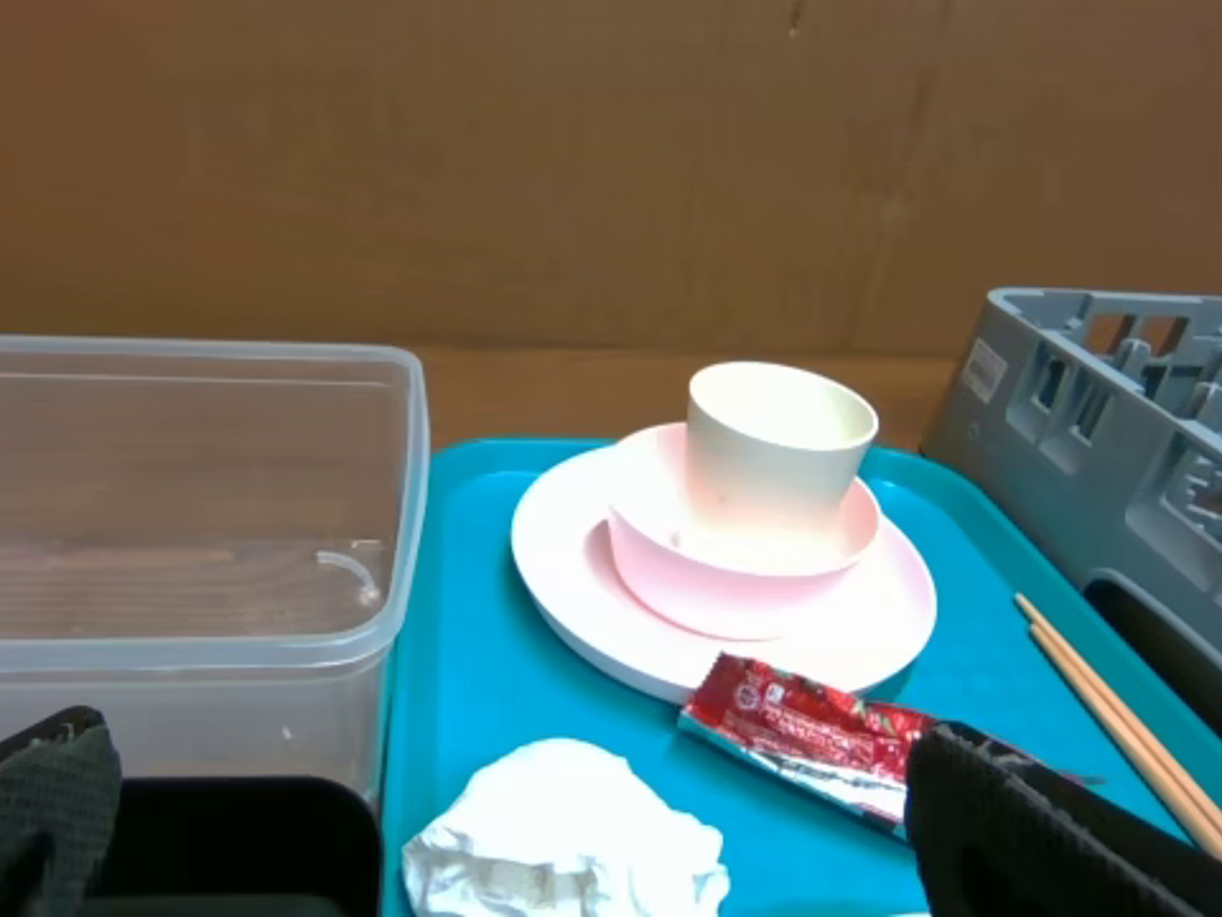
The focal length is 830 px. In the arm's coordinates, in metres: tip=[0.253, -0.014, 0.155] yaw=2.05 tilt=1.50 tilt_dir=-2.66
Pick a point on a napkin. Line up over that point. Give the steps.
Napkin: at (566, 831)
Where the gripper would land: below the image
Error right in the image: about 0.022 m
Error up in the image: about 0.074 m
Image right, in the arm's axes = (cos(yaw), sin(yaw)) = (cos(2.05), sin(2.05)) = (-0.461, 0.887)
Image up, in the arm's axes = (-sin(yaw), cos(yaw)) = (-0.887, -0.461)
Move = error right * image right + error up * image up = 0.022 * (-0.461, 0.887) + 0.074 * (-0.887, -0.461) = (-0.076, -0.015) m
Target = tip + move = (0.253, -0.014) + (-0.076, -0.015) = (0.177, -0.029) m
Distance to move = sqrt((-0.076)^2 + (-0.015)^2) = 0.077 m
Already lined up (within 0.02 m)? 0.077 >= 0.02, so no
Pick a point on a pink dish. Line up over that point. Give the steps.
Pink dish: at (739, 576)
Where the gripper would land: below the image
Error right in the image: about 0.093 m
Error up in the image: about 0.187 m
Image right, in the arm's axes = (cos(yaw), sin(yaw)) = (cos(2.05), sin(2.05)) = (-0.461, 0.887)
Image up, in the arm's axes = (-sin(yaw), cos(yaw)) = (-0.887, -0.461)
Move = error right * image right + error up * image up = 0.093 * (-0.461, 0.887) + 0.187 * (-0.887, -0.461) = (-0.209, -0.004) m
Target = tip + move = (0.253, -0.014) + (-0.209, -0.004) = (0.044, -0.018) m
Distance to move = sqrt((-0.209)^2 + (-0.004)^2) = 0.209 m
Already lined up (within 0.02 m)? 0.209 >= 0.02, so no
